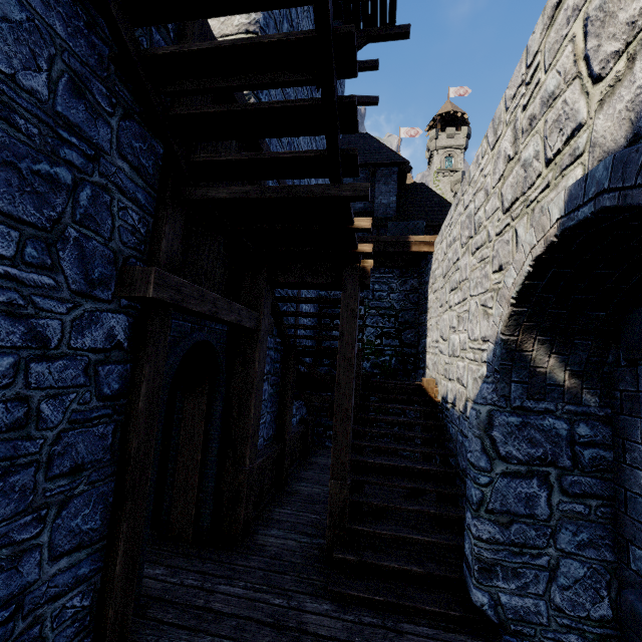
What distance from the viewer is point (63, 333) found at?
219cm

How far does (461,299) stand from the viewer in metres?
5.42

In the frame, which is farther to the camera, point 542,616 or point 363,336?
point 363,336

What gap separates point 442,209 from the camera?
1477 cm

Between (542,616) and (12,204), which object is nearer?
(12,204)

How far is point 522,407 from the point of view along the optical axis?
3408 millimetres

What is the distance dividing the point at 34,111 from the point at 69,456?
225 cm

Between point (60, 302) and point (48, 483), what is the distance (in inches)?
47.4

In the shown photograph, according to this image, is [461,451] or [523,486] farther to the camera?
[461,451]

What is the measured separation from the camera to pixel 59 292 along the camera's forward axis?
214 cm

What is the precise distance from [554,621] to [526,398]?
82.8 inches

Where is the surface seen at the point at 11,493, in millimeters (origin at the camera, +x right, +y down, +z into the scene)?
(-1848, 1027, 1917)

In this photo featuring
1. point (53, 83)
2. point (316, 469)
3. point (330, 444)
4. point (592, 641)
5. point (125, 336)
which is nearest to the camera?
point (53, 83)

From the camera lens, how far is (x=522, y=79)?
3377 mm

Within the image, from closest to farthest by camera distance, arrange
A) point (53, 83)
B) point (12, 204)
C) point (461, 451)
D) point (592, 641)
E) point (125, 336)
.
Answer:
point (12, 204), point (53, 83), point (125, 336), point (592, 641), point (461, 451)

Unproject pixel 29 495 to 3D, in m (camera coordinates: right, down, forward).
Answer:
(-1.83, 1.09, 2.02)

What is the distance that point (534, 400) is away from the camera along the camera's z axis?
340 cm

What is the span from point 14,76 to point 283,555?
5.27 m

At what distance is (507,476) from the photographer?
11.0 ft

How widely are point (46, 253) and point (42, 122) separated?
0.80 metres

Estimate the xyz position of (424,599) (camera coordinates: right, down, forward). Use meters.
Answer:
(1.14, 3.06, 3.52)

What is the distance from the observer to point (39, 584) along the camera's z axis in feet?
6.91

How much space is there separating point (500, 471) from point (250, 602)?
2.98 meters
